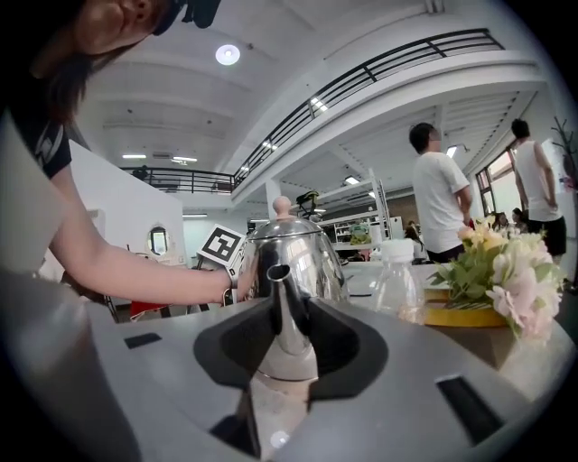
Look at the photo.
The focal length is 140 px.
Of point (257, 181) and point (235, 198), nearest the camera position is point (257, 181).
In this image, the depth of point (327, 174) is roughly 3.60 m.
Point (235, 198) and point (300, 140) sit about 3.27 m from each other.
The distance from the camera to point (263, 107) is 3.29 m.
